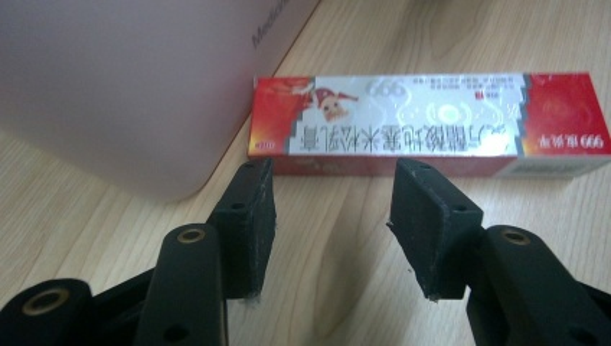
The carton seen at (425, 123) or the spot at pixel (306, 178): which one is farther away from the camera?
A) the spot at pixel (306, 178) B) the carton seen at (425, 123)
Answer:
A
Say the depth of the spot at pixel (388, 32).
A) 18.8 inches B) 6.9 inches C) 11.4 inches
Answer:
B
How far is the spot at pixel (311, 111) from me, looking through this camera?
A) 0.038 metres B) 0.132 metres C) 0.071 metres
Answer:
B
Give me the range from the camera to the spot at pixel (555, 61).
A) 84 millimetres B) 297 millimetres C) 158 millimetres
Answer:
C
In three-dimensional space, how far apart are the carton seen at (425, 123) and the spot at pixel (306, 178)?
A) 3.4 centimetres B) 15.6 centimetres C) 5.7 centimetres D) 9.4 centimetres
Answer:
C
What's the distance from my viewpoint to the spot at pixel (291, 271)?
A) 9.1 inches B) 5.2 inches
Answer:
B
